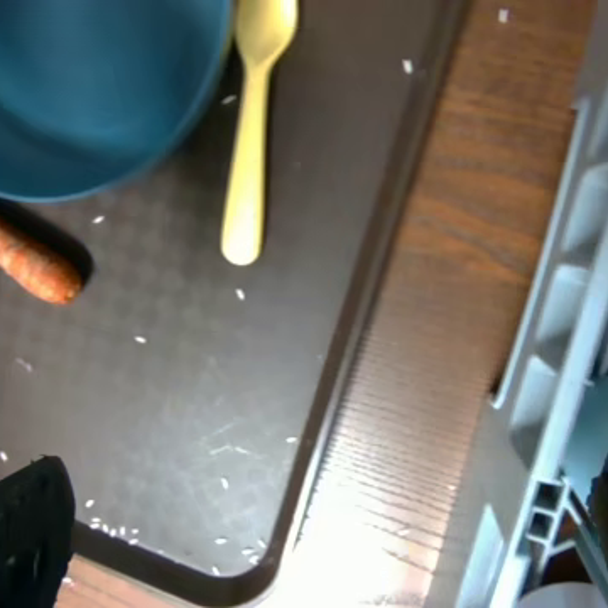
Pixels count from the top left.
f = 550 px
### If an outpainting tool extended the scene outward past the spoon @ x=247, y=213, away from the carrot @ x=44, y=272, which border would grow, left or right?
Right

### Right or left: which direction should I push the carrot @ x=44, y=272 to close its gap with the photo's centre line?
Right

